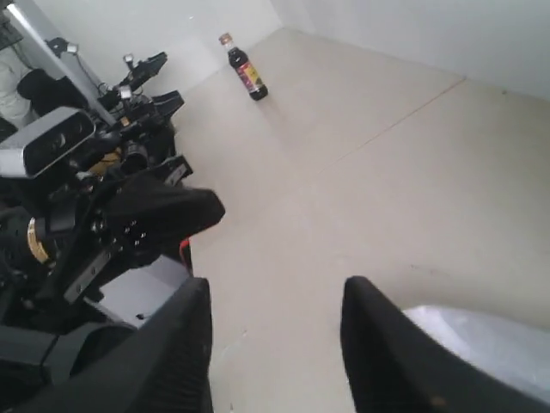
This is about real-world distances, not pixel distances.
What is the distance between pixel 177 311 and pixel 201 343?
1.3 centimetres

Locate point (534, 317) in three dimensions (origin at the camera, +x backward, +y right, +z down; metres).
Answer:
(-0.457, 0.279, 0.137)

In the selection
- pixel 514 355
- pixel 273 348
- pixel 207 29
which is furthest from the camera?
pixel 207 29

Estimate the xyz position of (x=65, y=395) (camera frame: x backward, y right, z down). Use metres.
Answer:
(-0.065, -0.032, 0.031)

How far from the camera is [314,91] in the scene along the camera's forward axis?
1.210 metres

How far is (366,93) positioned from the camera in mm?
1037

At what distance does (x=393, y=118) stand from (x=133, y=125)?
24.70 inches

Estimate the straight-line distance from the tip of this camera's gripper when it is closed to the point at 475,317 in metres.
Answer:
0.448

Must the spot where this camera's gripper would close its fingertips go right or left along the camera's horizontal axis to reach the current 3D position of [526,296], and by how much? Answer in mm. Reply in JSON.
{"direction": "right", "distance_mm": 281}

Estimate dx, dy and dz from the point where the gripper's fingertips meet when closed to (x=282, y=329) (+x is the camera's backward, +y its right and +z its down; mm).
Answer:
(-503, 11, 170)

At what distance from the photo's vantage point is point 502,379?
1.401 feet

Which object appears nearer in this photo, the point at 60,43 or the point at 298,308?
the point at 298,308

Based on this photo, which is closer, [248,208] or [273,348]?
[273,348]

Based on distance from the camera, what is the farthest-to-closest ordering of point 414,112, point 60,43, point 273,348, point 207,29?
point 207,29 > point 60,43 > point 414,112 > point 273,348

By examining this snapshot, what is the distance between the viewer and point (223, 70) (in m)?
1.920

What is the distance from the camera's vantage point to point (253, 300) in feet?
2.297

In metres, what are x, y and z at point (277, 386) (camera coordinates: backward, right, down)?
(-0.556, 0.005, 0.256)

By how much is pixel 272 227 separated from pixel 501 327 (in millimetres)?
443

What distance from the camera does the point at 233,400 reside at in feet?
1.888

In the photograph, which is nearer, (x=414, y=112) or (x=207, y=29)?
(x=414, y=112)

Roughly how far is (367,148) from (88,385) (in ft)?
2.715

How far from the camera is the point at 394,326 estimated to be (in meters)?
0.088

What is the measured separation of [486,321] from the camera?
479mm

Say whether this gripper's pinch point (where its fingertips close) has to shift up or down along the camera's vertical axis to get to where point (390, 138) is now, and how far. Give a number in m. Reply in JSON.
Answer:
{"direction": "up", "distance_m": 0.135}

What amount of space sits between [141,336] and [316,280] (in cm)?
59.2

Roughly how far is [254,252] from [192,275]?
0.553 feet

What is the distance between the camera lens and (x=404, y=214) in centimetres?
66.8
